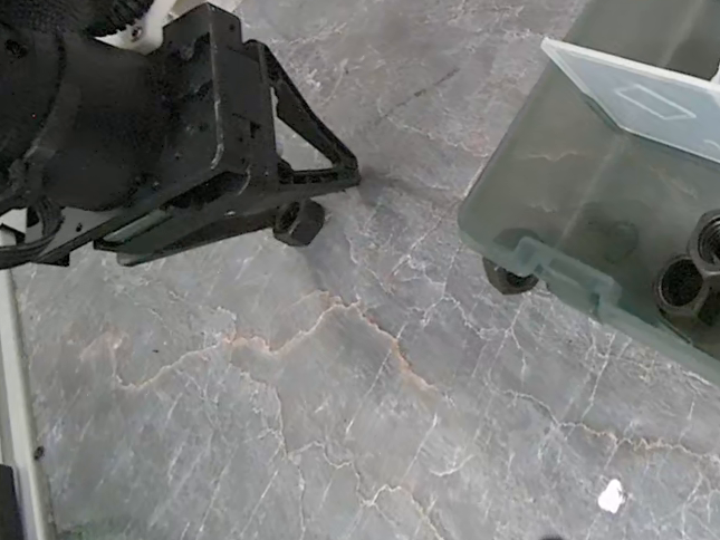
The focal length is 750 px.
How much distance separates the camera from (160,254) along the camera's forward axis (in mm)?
364

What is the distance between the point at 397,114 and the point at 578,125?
146 millimetres

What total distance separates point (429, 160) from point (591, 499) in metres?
0.175

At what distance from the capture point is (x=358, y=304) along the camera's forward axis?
1.174 feet

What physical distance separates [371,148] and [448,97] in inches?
1.90

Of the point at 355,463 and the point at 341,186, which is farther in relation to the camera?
the point at 341,186

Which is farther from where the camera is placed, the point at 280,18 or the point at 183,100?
the point at 280,18

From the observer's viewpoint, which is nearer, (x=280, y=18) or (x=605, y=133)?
(x=605, y=133)

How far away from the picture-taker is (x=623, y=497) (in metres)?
0.229

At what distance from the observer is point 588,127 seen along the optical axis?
0.267 metres

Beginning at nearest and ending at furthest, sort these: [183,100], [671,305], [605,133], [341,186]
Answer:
1. [671,305]
2. [605,133]
3. [183,100]
4. [341,186]

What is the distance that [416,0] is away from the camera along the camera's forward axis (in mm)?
433

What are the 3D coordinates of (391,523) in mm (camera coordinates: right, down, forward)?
(14, 82, 296)

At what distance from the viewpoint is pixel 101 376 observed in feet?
1.594

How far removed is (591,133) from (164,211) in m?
0.160

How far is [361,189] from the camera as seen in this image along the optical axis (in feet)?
1.289

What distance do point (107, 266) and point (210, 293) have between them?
116 mm

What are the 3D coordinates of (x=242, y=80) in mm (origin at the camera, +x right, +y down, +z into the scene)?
(-41, -68, 318)

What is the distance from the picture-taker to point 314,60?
0.481 meters

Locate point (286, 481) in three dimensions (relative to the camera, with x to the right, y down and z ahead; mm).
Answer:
(-23, 76, 346)

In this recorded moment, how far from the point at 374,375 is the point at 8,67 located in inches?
6.09

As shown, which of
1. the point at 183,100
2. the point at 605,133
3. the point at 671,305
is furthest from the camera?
the point at 183,100

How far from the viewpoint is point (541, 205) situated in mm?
270
